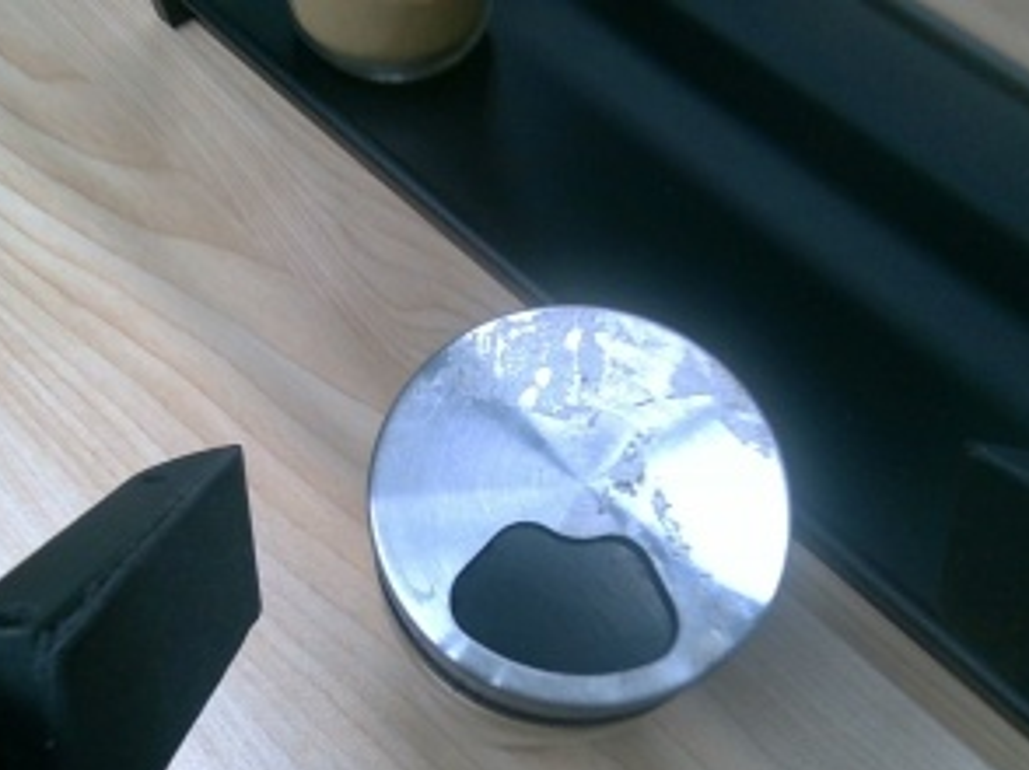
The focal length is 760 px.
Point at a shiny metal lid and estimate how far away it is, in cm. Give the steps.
Location: (579, 488)
Opposite edges: (372, 514), (789, 514)
Size in pixels = 789 - 372 = 417 px
True size ~ 6.3 cm
Distance from the camera = focal length * true size / size in pixels = 760 * 6.3 / 417 = 11.5 cm
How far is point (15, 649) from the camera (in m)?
0.055
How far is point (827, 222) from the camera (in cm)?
26.8
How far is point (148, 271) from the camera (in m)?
0.250
